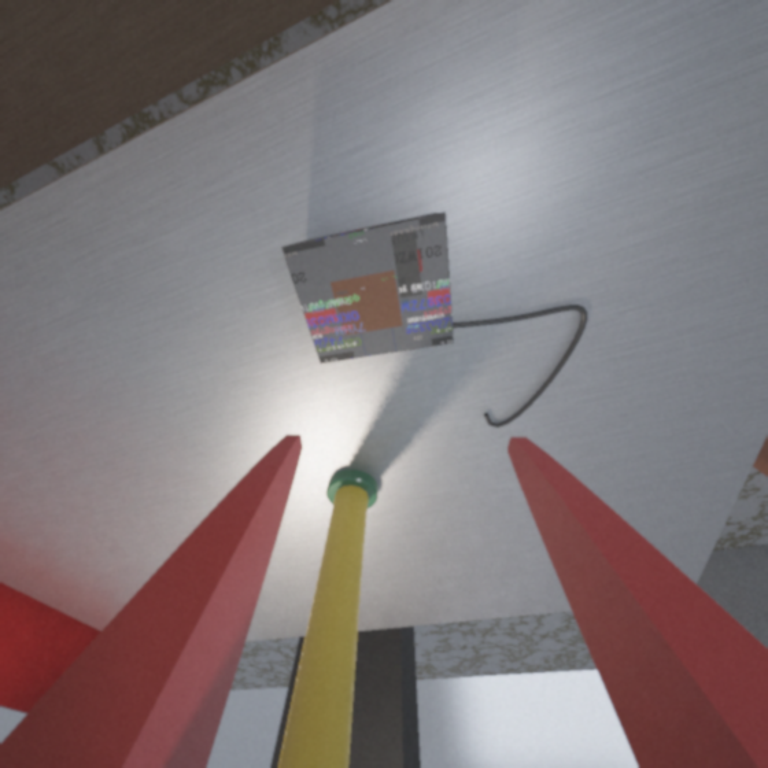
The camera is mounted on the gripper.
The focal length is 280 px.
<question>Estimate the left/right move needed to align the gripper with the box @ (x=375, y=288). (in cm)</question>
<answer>Left 2.1 centimetres.</answer>
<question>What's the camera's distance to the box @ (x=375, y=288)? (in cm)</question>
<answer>24.4 centimetres.</answer>
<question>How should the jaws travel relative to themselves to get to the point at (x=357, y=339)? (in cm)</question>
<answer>Left 3.9 centimetres / up 0.2 centimetres / forward 14.2 centimetres.</answer>
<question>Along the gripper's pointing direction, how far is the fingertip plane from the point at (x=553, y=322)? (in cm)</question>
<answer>21.5 centimetres.</answer>
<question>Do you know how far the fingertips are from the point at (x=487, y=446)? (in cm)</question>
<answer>33.3 centimetres.</answer>
